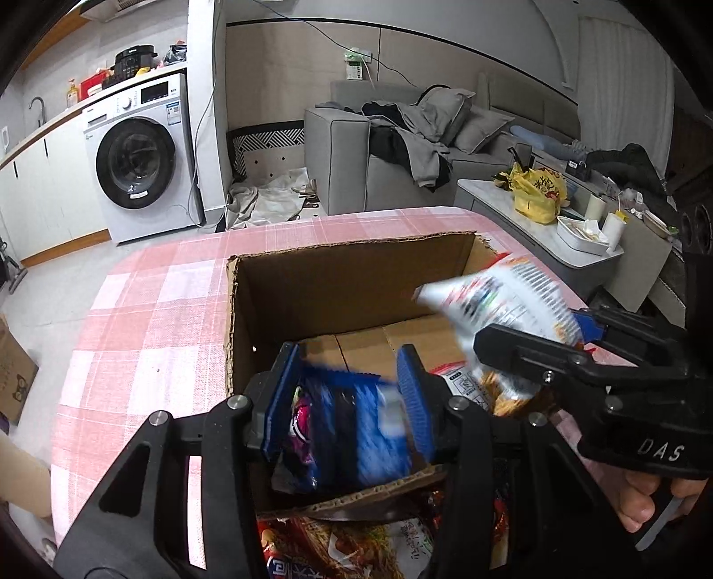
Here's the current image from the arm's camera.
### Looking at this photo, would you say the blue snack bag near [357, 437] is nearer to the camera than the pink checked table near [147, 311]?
Yes.

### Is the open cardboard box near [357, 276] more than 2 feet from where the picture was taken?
No.

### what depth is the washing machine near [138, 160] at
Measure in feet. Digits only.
4.2

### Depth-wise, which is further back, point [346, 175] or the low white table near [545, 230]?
point [346, 175]

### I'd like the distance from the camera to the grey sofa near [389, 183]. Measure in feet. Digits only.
4.9

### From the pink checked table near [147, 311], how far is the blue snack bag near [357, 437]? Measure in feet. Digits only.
1.2

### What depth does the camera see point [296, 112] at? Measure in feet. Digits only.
6.9

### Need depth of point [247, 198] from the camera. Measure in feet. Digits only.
5.9

